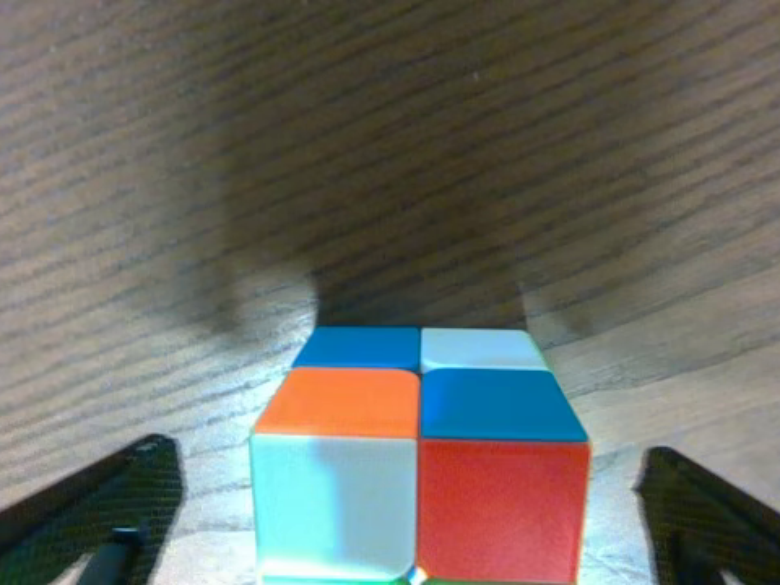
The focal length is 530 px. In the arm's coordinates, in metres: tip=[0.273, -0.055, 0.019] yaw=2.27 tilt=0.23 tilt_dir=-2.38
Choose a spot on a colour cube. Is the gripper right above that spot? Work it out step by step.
Colour cube: at (420, 439)
Spot straight below the gripper: (405, 483)
Error right in the image ≈ 0.003 m
Error up in the image ≈ 0.019 m
Image right, in the arm's axes = (cos(yaw), sin(yaw)) = (cos(2.27), sin(2.27)) = (-0.644, 0.765)
Image up, in the arm's axes = (-sin(yaw), cos(yaw)) = (-0.765, -0.644)
Move = error right * image right + error up * image up = 0.003 * (-0.644, 0.765) + 0.019 * (-0.765, -0.644) = (-0.016, -0.010) m
New position = tip + move = (0.273, -0.055) + (-0.016, -0.010) = (0.257, -0.065) m
Distance to move = sqrt((-0.016)^2 + (-0.010)^2) = 0.019 m
Lined up (within 0.02 m)? 0.019 < 0.02, so yes
